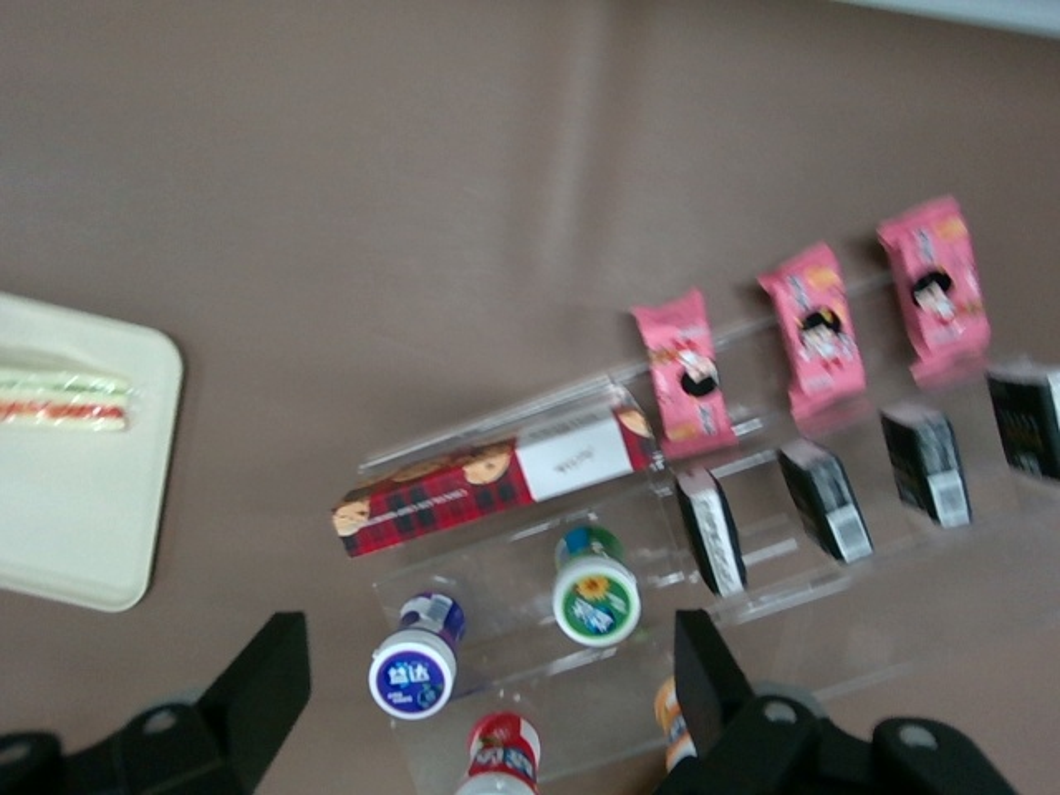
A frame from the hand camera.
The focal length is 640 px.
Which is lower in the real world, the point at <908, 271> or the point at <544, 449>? point at <908, 271>
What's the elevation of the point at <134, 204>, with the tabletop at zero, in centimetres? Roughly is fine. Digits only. 0
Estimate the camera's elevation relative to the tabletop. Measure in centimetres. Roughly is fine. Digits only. 56
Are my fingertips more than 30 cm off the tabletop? Yes
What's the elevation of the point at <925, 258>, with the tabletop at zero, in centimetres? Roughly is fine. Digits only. 6
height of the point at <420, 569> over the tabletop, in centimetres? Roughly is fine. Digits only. 2
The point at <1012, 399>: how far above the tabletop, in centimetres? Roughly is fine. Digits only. 11
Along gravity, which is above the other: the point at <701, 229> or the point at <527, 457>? point at <527, 457>
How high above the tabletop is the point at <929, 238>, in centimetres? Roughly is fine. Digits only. 6
